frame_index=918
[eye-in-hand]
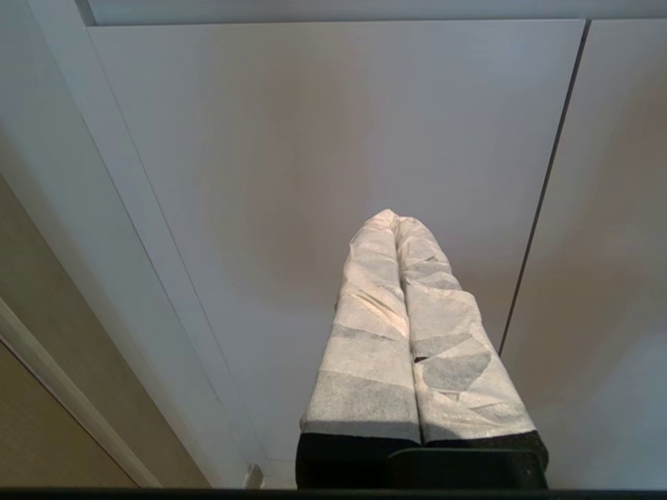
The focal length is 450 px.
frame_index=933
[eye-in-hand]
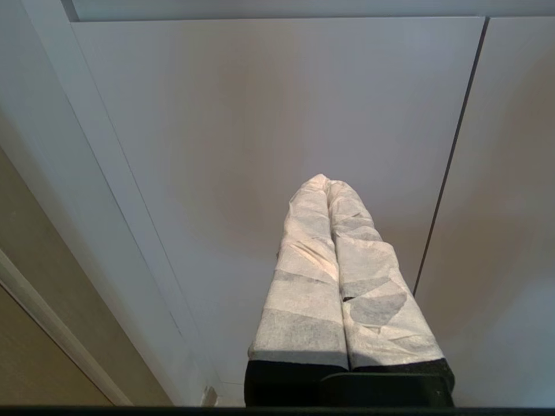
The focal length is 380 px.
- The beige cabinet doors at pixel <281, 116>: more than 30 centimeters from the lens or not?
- Yes.
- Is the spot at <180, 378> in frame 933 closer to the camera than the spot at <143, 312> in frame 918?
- No.
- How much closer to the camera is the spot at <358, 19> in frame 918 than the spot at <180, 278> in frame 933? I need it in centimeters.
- 31.4 centimeters.
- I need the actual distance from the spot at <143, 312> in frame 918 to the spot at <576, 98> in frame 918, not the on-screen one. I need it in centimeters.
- Approximately 56.8 centimeters.
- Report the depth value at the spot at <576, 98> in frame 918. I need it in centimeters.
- Approximately 38.8 centimeters.
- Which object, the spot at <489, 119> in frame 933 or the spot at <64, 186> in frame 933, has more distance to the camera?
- The spot at <64, 186> in frame 933.
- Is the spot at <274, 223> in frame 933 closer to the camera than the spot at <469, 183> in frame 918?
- No.
